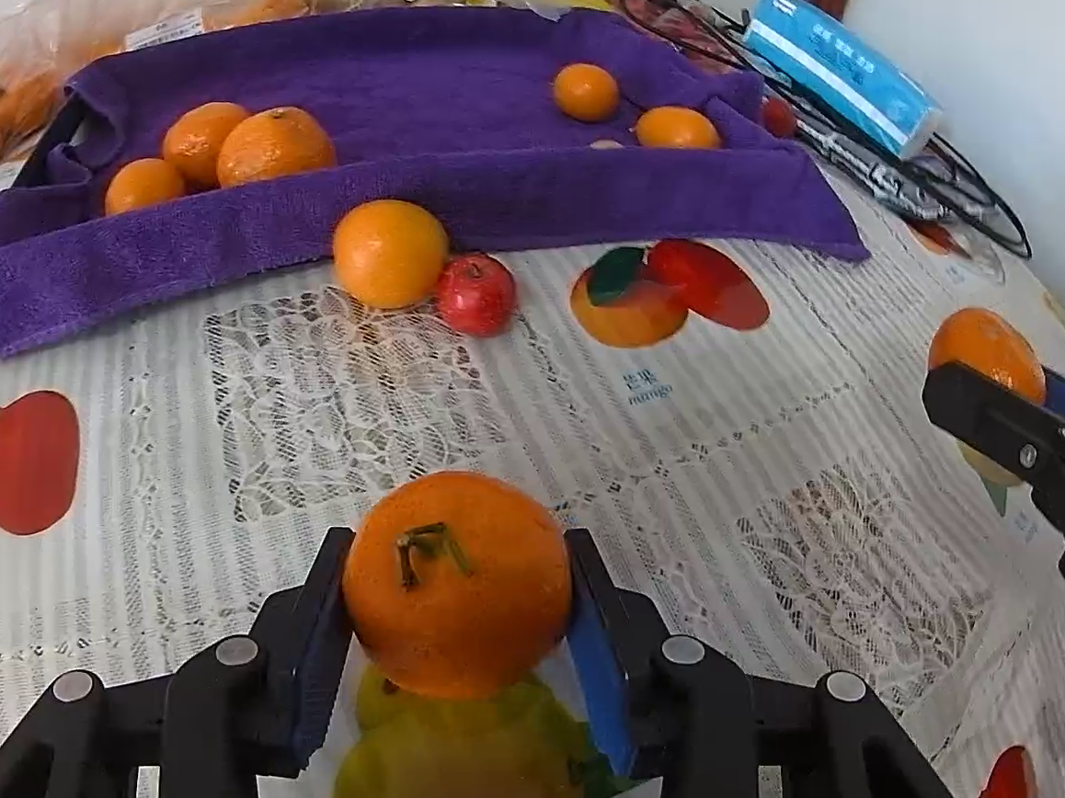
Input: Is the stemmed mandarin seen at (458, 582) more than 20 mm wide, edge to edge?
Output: yes
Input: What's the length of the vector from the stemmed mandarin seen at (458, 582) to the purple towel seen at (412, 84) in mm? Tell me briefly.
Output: About 282 mm apart.
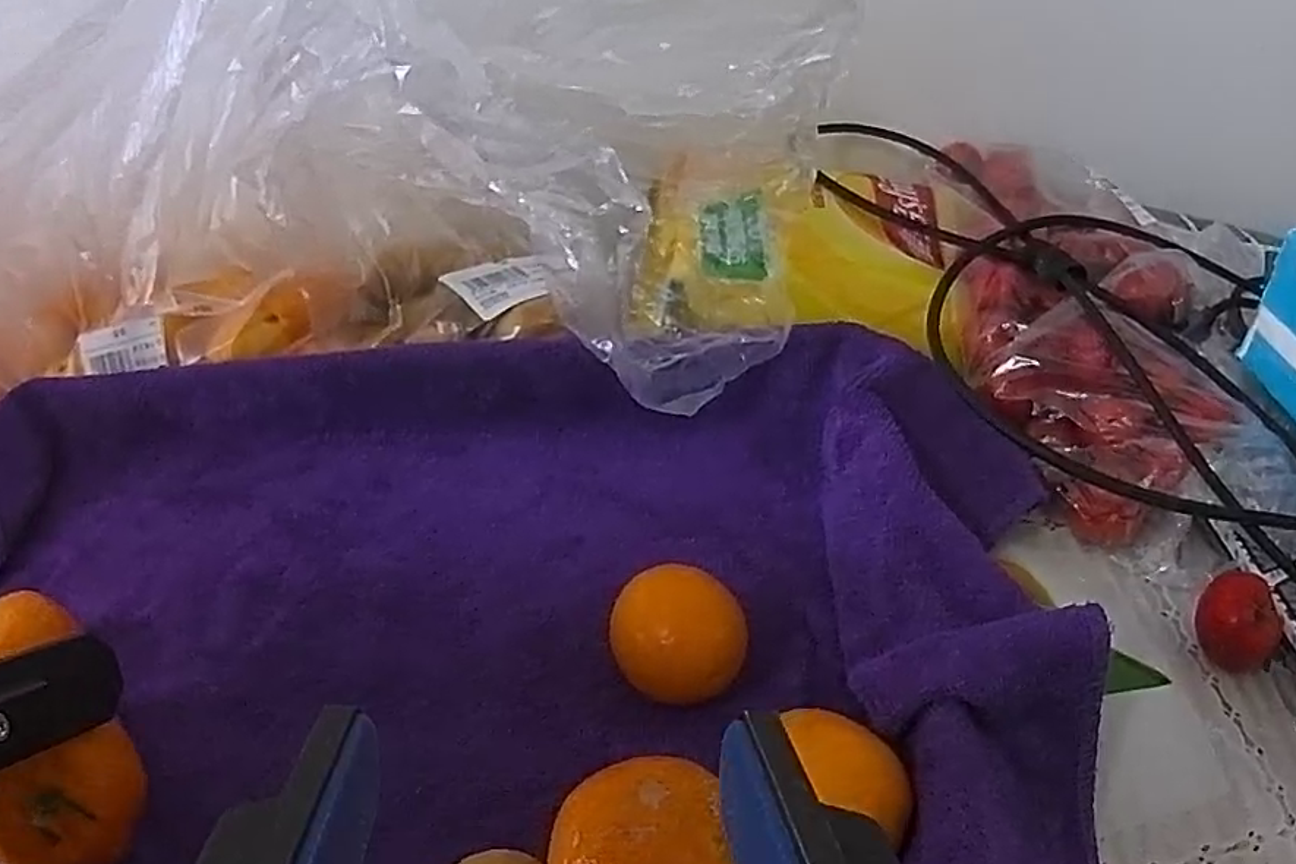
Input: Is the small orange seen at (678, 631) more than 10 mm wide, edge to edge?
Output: yes
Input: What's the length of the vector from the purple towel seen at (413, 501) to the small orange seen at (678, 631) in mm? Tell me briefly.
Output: About 117 mm apart.
